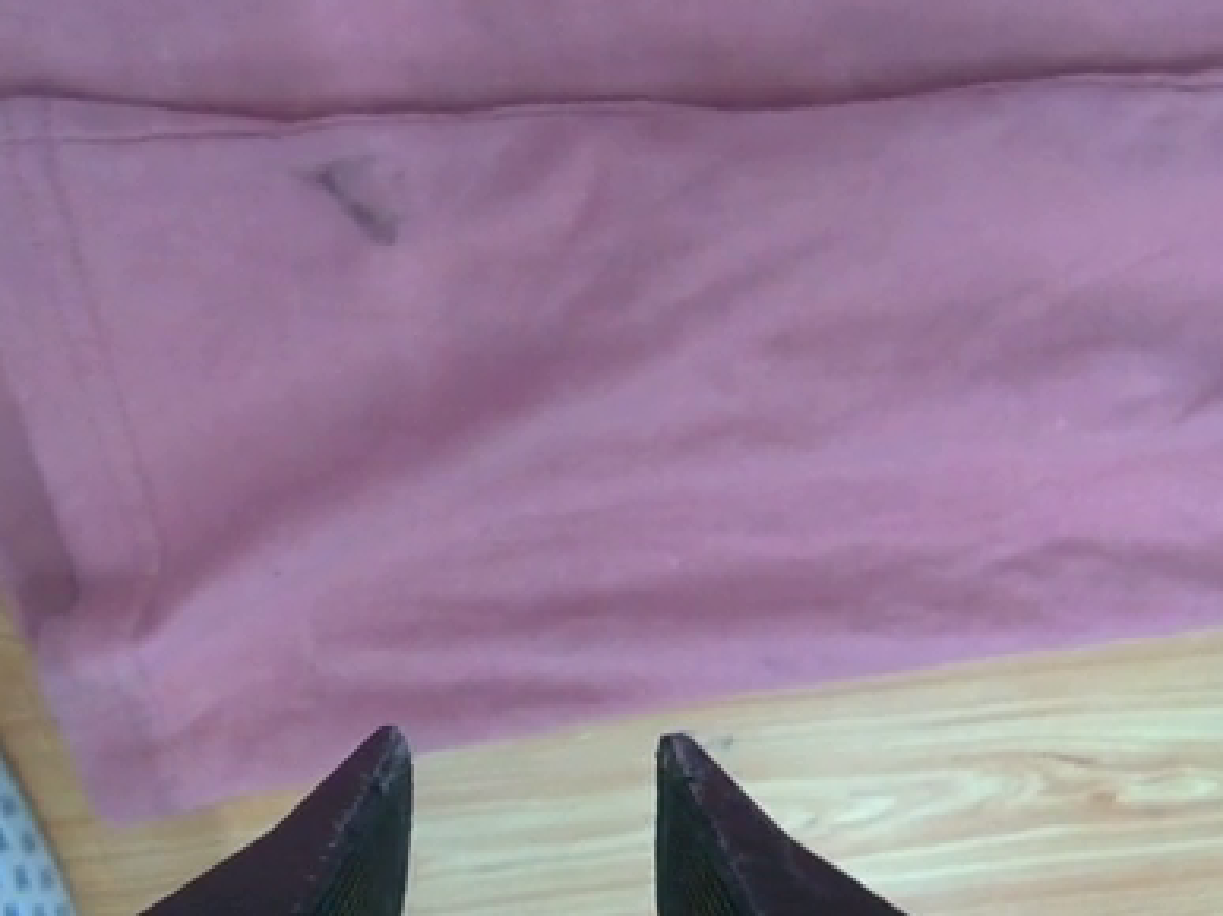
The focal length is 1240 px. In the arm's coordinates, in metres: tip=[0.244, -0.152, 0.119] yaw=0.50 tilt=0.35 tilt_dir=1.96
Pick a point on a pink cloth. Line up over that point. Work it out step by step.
Pink cloth: at (450, 285)
Going straight down, the gripper lands at: (513, 422)
Offset right in the image ≈ -0.012 m
Offset up in the image ≈ 0.028 m
Image right, in the arm's axes = (cos(yaw), sin(yaw)) = (cos(0.50), sin(0.50)) = (0.878, 0.479)
Image up, in the arm's axes = (-sin(yaw), cos(yaw)) = (-0.479, 0.878)
Move = offset right * image right + offset up * image up = -0.012 * (0.878, 0.479) + 0.028 * (-0.479, 0.878) = (-0.024, 0.019) m
Goal = tip + move = (0.244, -0.152) + (-0.024, 0.019) = (0.220, -0.133) m
Length of the move = sqrt((-0.024)^2 + 0.019^2) = 0.031 m
Lined up before moving (within 0.02 m)? 0.031 >= 0.02, so no
